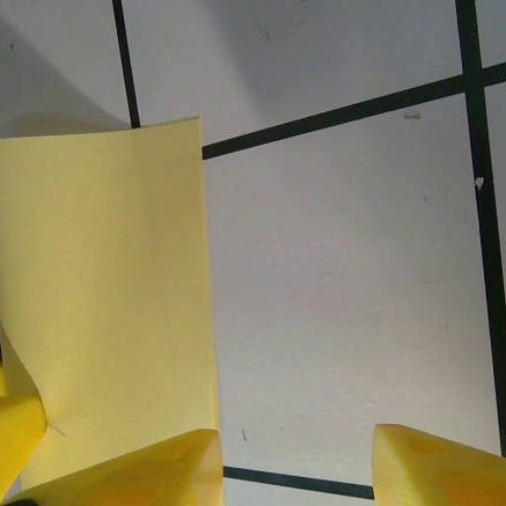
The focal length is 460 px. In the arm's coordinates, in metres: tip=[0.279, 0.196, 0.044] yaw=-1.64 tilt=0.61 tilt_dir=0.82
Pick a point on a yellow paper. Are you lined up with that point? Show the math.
Yellow paper: pixel (97, 236)
Going straight down, the gripper lands at: (354, 399)
Error right in the picture ≈ -0.093 m
Error up in the picture ≈ 0.046 m
Picture right, in the arm's axes = (cos(yaw), sin(yaw)) = (cos(-1.64), sin(-1.64)) = (-0.069, -0.998)
Picture up, in the arm's axes = (-sin(yaw), cos(yaw)) = (0.998, -0.069)
Move = error right × picture right + error up × picture up = -0.093 × (-0.069, -0.998) + 0.046 × (0.998, -0.069) = (0.052, 0.090) m
Target = tip + move = (0.279, 0.196) + (0.052, 0.090) = (0.331, 0.286) m
Length of the move = √(0.052² + 0.090²) = 0.104 m
Lined up (within 0.02 m)? 0.104 ≥ 0.02, so no
